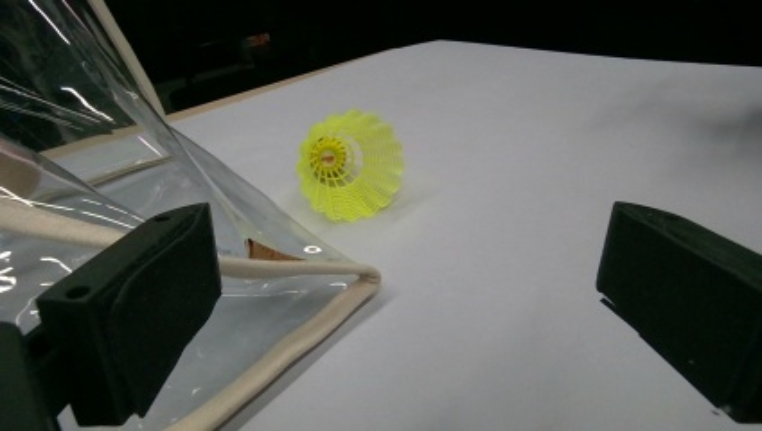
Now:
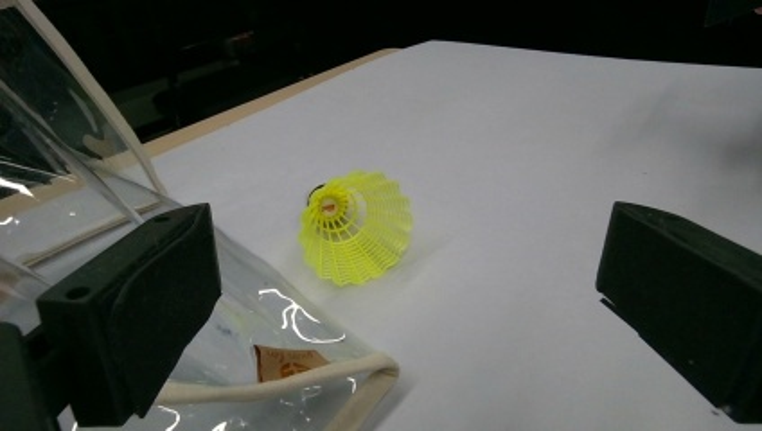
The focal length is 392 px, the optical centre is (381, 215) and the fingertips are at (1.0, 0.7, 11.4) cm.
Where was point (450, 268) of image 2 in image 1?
[437, 211]
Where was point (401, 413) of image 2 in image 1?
[381, 317]
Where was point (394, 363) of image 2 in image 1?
[375, 271]
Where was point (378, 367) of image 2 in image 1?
[360, 271]
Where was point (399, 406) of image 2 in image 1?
[379, 312]
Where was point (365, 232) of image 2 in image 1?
[360, 180]
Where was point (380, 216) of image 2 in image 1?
[374, 164]
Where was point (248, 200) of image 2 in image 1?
[257, 156]
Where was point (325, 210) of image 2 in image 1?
[324, 160]
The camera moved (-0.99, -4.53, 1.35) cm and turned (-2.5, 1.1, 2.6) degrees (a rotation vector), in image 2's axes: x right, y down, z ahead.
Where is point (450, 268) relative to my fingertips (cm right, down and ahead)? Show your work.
Same point in image 1: (437, 211)
Lens distortion: small
Without the rotation = (437, 211) rotated by (2.5, -1.1, -2.6) degrees = (429, 192)
Disparity in y = 192 - 268 = -76 px
Pixels from centre = 192 - 215 = -23 px
Depth = (focal length × move down - pixels from centre × move ahead) / disparity = (392 × (-4.53) - (-23) × 1.35) / (-76) = (-1775.76 - (-31.05)) / (-76) = -1744.71 / (-76) = 23.0 cm
Right of the camera = (x - centre x) × depth / focal length = (450 - 381) × 23.0 / 392 = 4.0 cm
Down from the camera = (y - centre y) × depth / focal length = (268 - 215) × 23.0 / 392 = 3.1 cm
From the fingertips = (right, down, depth) - fingertips = (4.0, 3.1, 23.0) - (1.0, 0.7, 11.4) = (3.0, 2.4, 11.6) cm
Between the fingers? no
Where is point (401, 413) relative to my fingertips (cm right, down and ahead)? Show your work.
Same point in image 1: (381, 317)
Lens distortion: small
Without the rotation = (381, 317) rotated by (2.5, -1.1, -2.6) degrees = (378, 299)
Disparity in y = 299 - 413 = -114 px
Pixels from centre = 299 - 215 = 84 px
Depth = (focal length × move down - pixels from centre × move ahead) / disparity = (392 × (-4.53) - 84 × 1.35) / (-114) = (-1775.76 - 113.4) / (-114) = -1889.16 / (-114) = 16.6 cm
Right of the camera = (x - centre x) × depth / focal length = (401 - 381) × 16.6 / 392 = 0.8 cm
Down from the camera = (y - centre y) × depth / focal length = (413 - 215) × 16.6 / 392 = 8.4 cm
From the fingertips = (right, down, depth) - fingertips = (0.8, 8.4, 16.6) - (1.0, 0.7, 11.4) = (-0.2, 7.7, 5.2) cm
Between the fingers? no
